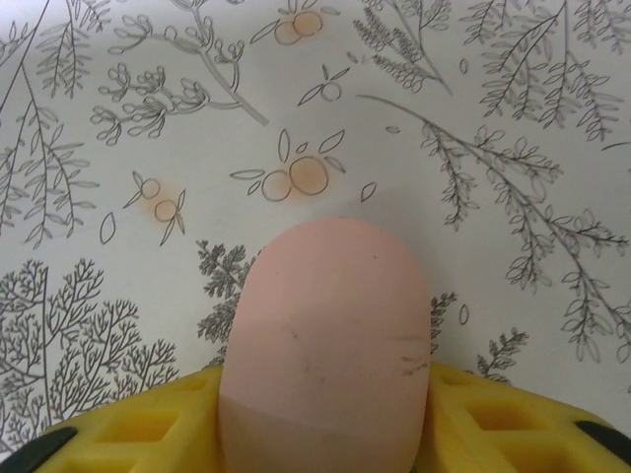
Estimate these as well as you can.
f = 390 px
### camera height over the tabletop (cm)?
10.4 cm.

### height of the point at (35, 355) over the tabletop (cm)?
0.0 cm.

